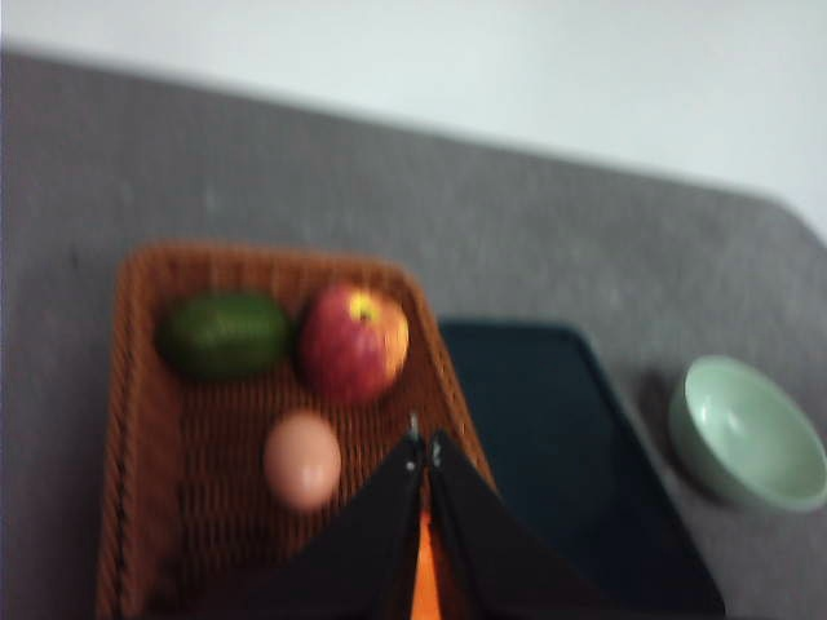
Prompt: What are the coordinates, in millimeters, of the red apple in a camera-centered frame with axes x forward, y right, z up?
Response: (357, -47, -20)

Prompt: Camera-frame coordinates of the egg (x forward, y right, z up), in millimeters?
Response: (320, -69, -82)

